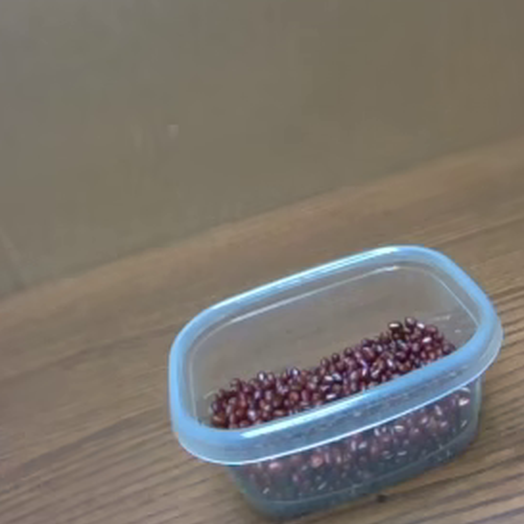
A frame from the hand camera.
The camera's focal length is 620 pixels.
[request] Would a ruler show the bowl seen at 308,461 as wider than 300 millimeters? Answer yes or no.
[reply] No.
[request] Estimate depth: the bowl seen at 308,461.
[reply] Measured from the camera, the bowl seen at 308,461 is 280 millimeters away.
